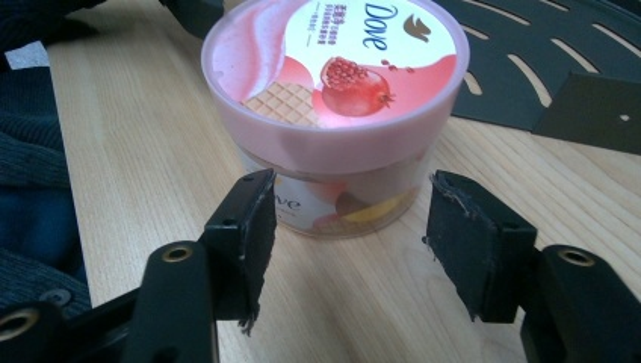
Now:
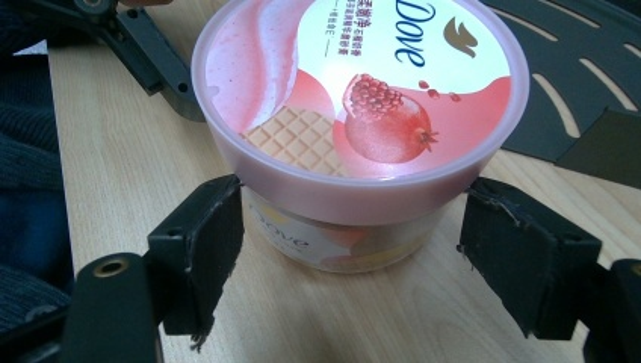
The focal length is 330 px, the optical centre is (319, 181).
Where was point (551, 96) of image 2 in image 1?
[525, 72]
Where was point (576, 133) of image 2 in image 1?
[549, 103]
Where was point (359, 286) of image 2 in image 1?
[351, 250]
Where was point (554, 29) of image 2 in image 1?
[527, 15]
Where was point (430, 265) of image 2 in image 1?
[418, 227]
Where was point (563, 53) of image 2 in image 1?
[535, 35]
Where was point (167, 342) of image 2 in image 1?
hidden
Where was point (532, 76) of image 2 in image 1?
[507, 56]
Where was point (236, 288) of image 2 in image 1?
hidden
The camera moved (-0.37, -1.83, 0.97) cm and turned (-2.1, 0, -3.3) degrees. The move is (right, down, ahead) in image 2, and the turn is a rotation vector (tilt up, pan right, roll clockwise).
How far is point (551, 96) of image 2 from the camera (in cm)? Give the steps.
Same point in image 1: (525, 72)
Lens distortion: small
With the camera's turn undone = (525, 72) rotated by (2.1, 0, 3.3) degrees = (534, 71)
Parallax in y = 71 − 96 = -25 px
Pixels from centre = 71 − 181 = -110 px
Depth = (focal length × move down − pixels from centre × move ahead) / parallax = (330 × (-1.83) − (-110) × 0.97) / (-25) = (-603.9 − (-106.7)) / (-25) = -497.2 / (-25) = 19.9 cm
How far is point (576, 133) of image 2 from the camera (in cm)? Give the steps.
Same point in image 1: (549, 103)
Lens distortion: small
With the camera's turn undone = (549, 103) rotated by (2.1, 0, 3.3) degrees = (555, 104)
Parallax in y = 104 − 133 = -29 px
Pixels from centre = 104 − 181 = -77 px
Depth = (focal length × move down − pixels from centre × move ahead) / parallax = (330 × (-1.83) − (-77) × 0.97) / (-29) = (-603.9 − (-74.69)) / (-29) = -529.21 / (-29) = 18.2 cm
